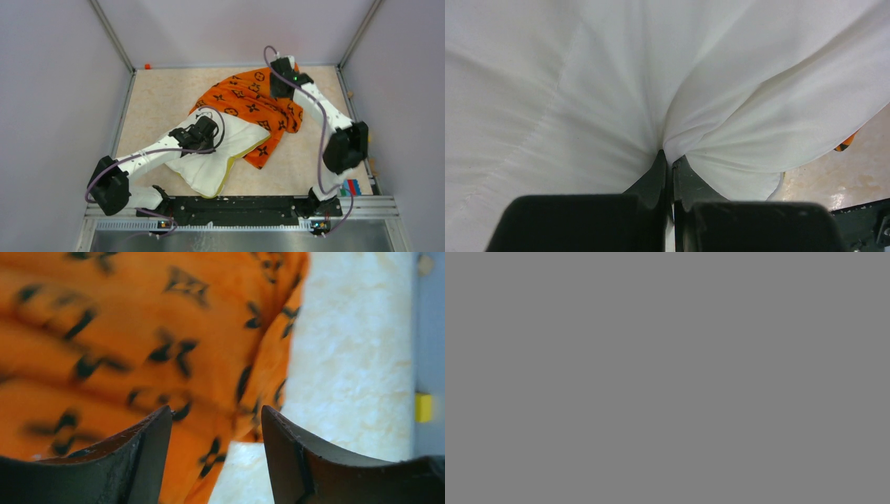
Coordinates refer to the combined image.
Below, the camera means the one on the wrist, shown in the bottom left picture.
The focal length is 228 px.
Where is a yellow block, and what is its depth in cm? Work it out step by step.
Location: (423, 407)
Endpoints: (424, 393), (424, 422)
Span in pixels = 422 - 393 = 29 px
Physical span ~ 5.4 cm
Distance = focal length * physical span / span in pixels = 228 * 5.4 / 29 = 42.5 cm
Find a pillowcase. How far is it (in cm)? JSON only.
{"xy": [130, 320], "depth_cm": 20.6}
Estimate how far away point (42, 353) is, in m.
0.176
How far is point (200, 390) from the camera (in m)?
0.239
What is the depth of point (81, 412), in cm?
19.7
